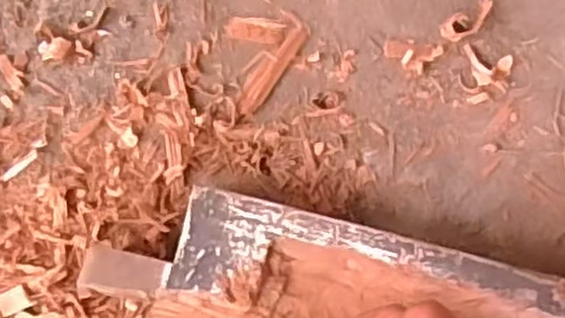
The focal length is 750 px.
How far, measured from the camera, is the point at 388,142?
54.3 cm

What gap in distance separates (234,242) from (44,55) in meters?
0.194

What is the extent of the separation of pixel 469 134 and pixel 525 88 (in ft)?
0.183

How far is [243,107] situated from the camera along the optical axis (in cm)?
53.6

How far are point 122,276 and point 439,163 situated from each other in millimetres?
240

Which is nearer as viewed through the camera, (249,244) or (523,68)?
(249,244)

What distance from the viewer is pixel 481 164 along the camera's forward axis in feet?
1.800

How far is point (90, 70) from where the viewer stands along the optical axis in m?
0.525

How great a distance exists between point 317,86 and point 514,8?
0.530 feet

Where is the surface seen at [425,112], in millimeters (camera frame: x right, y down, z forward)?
(104, -34, 549)

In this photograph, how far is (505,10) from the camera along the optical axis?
56.7cm

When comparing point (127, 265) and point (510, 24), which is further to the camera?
point (510, 24)

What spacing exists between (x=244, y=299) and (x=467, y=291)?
14.2 cm

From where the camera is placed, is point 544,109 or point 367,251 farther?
point 544,109

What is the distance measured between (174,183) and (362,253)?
139 millimetres

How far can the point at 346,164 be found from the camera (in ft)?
1.770

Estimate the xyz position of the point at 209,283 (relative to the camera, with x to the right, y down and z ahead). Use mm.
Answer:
(-45, 77, 462)

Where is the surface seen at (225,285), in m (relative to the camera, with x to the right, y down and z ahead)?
(-0.035, 0.079, 0.463)

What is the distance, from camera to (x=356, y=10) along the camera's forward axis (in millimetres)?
553

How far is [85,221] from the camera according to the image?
0.508 meters

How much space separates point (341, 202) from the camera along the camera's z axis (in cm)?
53.7
